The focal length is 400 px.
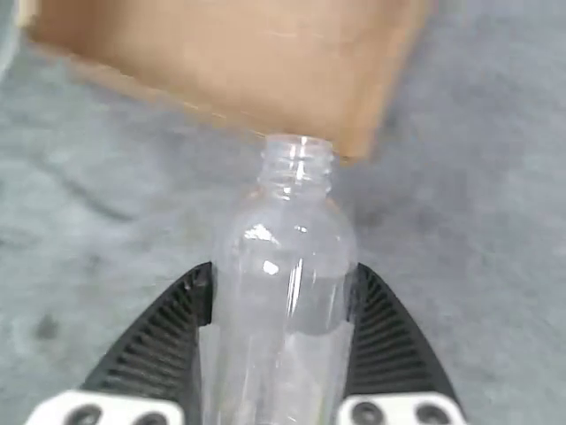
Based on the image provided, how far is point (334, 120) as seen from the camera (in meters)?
0.232

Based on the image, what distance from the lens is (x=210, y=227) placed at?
22.1 centimetres

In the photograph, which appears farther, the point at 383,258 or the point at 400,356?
the point at 383,258

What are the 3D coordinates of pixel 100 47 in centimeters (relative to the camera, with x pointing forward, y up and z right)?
(21.2, 8.8, -10.1)

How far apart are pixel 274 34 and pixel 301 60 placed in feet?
0.068

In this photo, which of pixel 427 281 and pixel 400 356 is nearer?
pixel 400 356

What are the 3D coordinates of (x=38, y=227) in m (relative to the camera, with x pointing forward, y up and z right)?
(0.209, -0.008, -0.132)

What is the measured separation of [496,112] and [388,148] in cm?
7.0

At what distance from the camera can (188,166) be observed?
220 millimetres

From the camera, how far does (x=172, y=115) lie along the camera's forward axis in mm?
218

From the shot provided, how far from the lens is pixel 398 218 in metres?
0.234

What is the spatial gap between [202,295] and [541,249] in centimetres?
22.3

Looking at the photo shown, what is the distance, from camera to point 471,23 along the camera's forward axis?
0.770 ft

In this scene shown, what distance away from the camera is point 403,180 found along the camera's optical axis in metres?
0.233

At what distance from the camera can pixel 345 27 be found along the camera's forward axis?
0.758 feet

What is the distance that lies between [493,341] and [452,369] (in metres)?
0.031

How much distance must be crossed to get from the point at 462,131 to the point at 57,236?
23.4cm

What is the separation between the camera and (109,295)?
0.712ft

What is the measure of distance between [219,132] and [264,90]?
3.6 cm

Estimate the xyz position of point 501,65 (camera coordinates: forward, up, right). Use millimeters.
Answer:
(237, 88, 125)

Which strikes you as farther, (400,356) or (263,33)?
(263,33)
